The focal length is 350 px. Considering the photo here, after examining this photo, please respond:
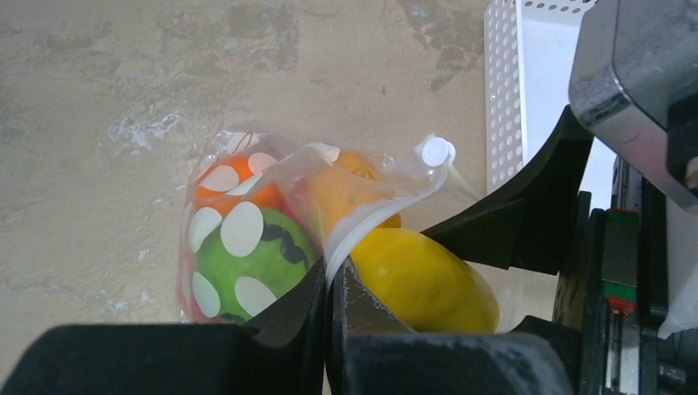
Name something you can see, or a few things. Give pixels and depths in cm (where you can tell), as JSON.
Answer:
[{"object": "dark-striped green fruit", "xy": [256, 256], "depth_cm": 21.2}, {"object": "clear zip-top bag", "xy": [216, 169]}, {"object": "pale zipper", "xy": [379, 217]}]

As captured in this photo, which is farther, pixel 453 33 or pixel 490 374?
pixel 453 33

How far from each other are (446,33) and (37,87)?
425 millimetres

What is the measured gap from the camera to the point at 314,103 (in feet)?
1.21

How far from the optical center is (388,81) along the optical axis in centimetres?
38.4

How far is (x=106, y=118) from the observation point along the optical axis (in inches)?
13.39

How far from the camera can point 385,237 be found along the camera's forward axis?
17.3 cm

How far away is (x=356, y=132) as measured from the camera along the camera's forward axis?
1.213ft

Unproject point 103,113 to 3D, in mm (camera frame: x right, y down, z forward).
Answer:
(-245, -85, 341)

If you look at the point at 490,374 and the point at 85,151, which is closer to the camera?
the point at 490,374

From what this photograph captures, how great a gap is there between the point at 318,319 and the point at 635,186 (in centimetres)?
10.5

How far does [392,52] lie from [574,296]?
342mm

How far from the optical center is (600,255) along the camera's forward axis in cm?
9.1

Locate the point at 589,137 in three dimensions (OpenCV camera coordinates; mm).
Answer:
(80, -21, 120)

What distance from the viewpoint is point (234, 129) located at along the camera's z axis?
354 millimetres

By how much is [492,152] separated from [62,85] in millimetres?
433

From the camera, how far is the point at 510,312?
357 mm

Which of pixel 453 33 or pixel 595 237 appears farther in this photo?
pixel 453 33
